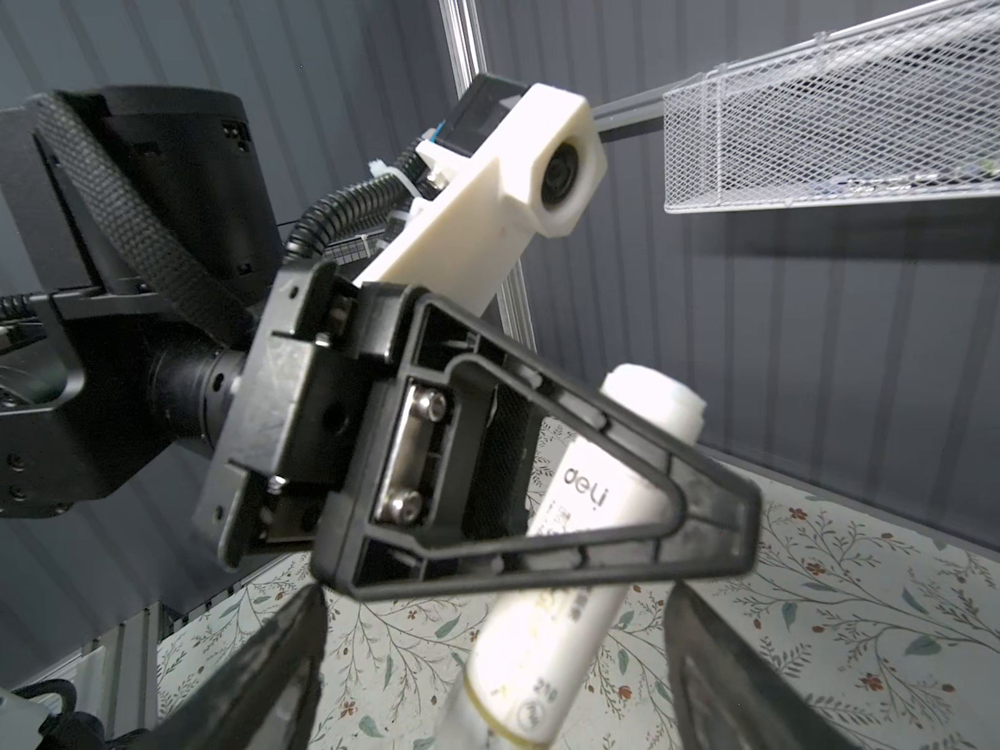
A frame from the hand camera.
In this image, the glue stick sits on the gripper's right.
